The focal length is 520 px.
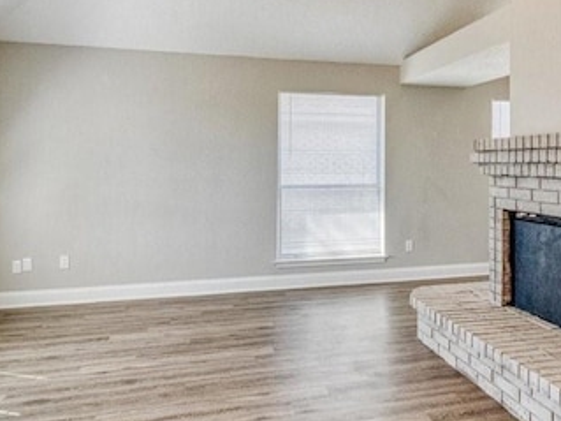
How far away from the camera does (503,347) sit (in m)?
2.65

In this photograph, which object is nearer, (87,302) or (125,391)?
(125,391)

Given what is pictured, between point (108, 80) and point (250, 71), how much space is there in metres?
1.40

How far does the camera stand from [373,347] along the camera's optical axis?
3787 mm

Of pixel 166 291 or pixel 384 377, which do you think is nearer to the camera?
pixel 384 377

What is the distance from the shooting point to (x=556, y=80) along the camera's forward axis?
282 centimetres

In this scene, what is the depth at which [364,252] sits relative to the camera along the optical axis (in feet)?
19.2

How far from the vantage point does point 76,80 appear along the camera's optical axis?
542 cm

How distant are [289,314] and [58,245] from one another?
7.85 feet

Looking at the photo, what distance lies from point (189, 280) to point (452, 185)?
312cm

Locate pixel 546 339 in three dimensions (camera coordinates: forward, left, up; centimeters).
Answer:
(272, -146, -71)

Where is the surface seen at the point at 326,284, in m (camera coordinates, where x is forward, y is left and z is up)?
(5.76, -0.53, -0.80)

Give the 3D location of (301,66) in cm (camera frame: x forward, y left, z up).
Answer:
(567, -25, 158)

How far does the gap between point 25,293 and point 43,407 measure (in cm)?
255

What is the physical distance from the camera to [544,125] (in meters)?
2.94

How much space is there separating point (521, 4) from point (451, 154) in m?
2.89

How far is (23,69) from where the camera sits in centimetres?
535

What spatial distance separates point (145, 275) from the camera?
562 cm

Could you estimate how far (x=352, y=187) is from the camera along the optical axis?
19.1 feet

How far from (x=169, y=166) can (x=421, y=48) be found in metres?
2.92

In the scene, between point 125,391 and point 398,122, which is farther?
point 398,122
